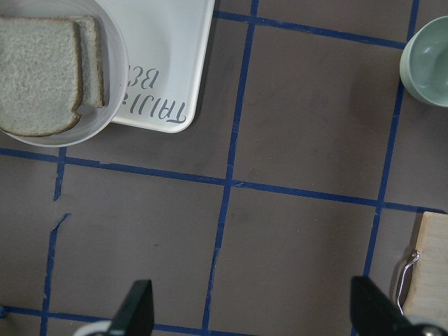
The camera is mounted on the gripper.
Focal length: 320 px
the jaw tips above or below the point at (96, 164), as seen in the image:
Below
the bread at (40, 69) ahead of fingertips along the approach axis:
8.6 inches
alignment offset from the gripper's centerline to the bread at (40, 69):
Left by 8.7 inches, up by 5.9 inches
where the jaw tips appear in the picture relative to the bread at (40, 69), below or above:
Below
